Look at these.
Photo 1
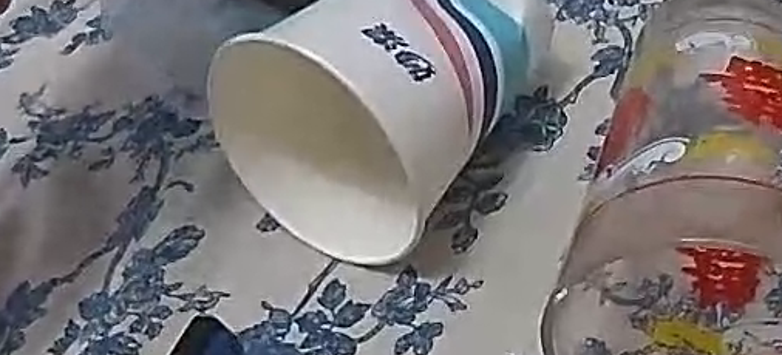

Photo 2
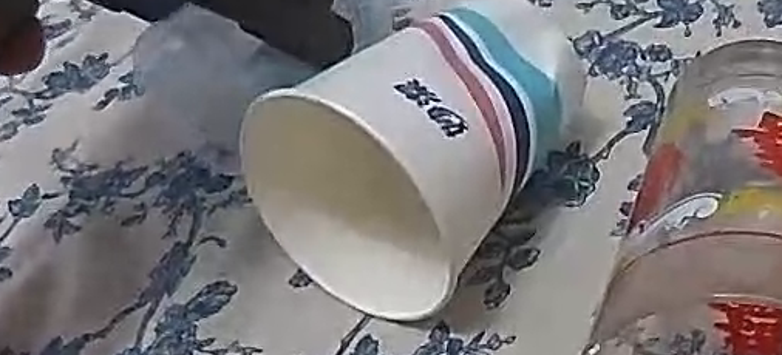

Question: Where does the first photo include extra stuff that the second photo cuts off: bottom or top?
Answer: Bottom.

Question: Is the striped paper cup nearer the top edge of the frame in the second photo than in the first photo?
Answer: No.

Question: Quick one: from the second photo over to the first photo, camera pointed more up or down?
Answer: Down.

